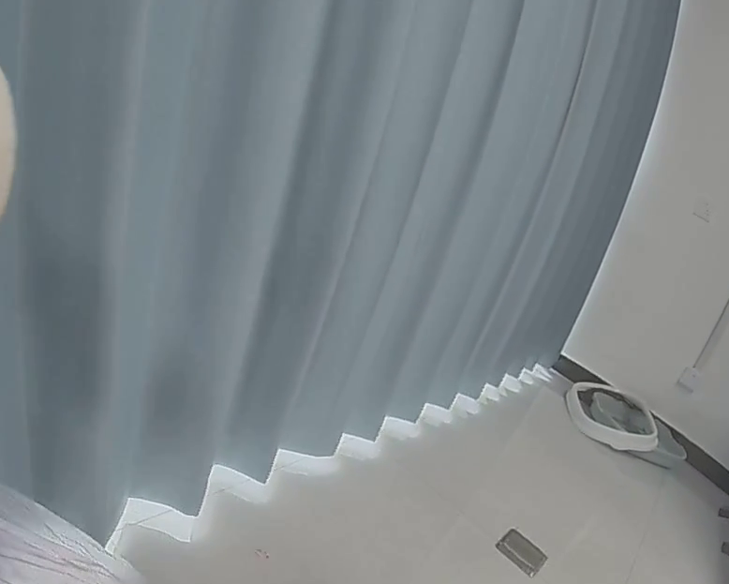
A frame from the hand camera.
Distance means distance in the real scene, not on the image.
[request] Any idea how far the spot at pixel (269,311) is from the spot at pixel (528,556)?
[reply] 0.871 metres
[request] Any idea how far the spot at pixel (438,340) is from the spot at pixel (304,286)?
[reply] 0.607 metres
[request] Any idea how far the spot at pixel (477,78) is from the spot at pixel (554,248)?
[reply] 0.874 metres
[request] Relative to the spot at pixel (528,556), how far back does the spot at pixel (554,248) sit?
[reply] 0.606 metres
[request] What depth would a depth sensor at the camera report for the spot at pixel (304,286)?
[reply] 0.866 metres
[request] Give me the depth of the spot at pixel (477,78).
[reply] 0.994 metres
